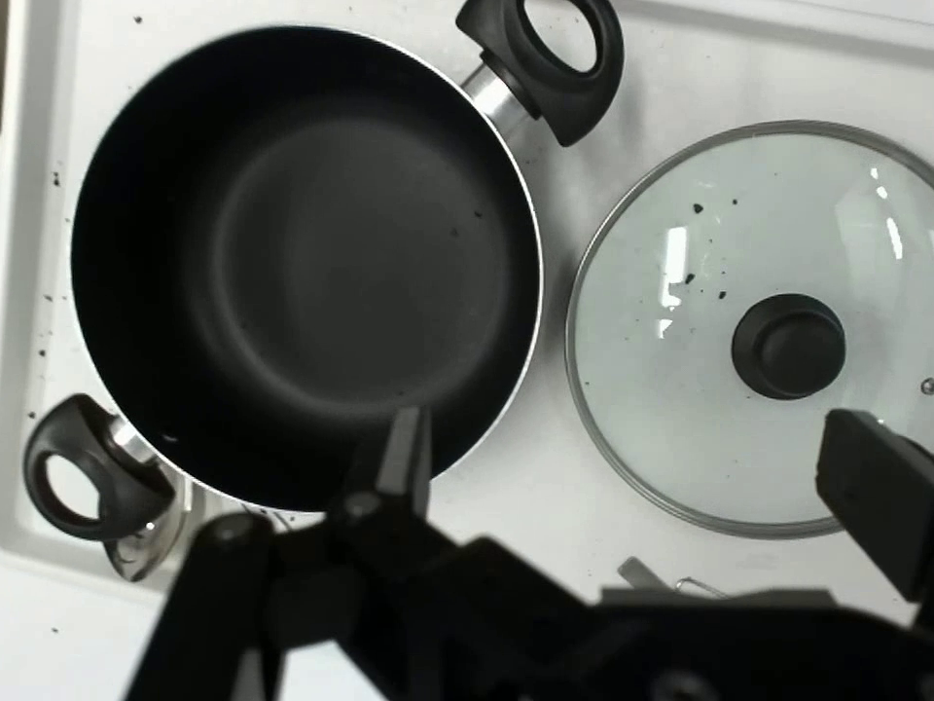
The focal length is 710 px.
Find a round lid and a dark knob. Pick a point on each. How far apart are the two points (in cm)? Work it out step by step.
Round lid: pixel (791, 285), depth ~ 42.8 cm
Dark knob: pixel (791, 334), depth ~ 41.3 cm
Offset in the image plane ~ 3.0 cm
Depth offset = 42.8 - 41.3 = 1.5 cm
Total distance = sqrt(offset in the image plane**2 + depth offset**2) = sqrt(3.0**2 + 1.5**2) = 3.4 cm
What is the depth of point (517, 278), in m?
0.44
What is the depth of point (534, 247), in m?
0.37
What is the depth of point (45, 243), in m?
0.49
